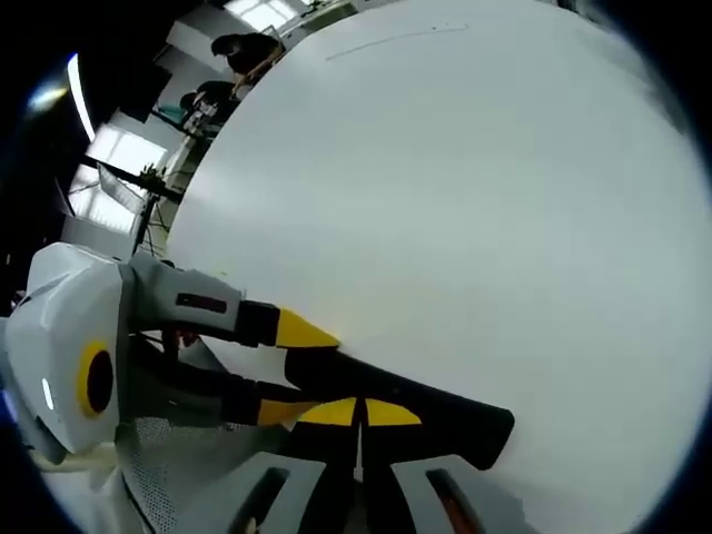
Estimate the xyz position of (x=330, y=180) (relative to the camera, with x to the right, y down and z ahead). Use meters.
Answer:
(-0.025, -0.096, 0.199)

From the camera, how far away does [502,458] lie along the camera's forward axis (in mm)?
87

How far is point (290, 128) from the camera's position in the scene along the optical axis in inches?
10.73

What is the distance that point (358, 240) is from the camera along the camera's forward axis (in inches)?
6.62

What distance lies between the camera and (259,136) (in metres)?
0.325

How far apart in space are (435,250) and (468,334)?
5.4 centimetres

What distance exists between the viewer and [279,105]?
1.088 ft

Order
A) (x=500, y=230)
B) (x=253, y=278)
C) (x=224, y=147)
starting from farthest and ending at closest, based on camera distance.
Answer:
(x=224, y=147)
(x=253, y=278)
(x=500, y=230)

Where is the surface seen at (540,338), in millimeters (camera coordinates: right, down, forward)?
(98, 29, 96)

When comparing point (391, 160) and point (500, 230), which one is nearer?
point (500, 230)

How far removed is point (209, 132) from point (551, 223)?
211.2cm

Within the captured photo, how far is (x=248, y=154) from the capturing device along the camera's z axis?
0.325 m

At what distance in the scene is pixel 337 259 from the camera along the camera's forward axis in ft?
0.570

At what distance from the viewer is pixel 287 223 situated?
21.5 centimetres

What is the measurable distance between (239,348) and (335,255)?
141 mm

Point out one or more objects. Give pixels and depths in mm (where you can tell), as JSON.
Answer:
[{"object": "remote", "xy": [428, 408], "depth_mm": 104}, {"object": "bright window", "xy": [122, 149]}]

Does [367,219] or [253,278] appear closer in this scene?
[367,219]

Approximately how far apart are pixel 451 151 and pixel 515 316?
12.4cm
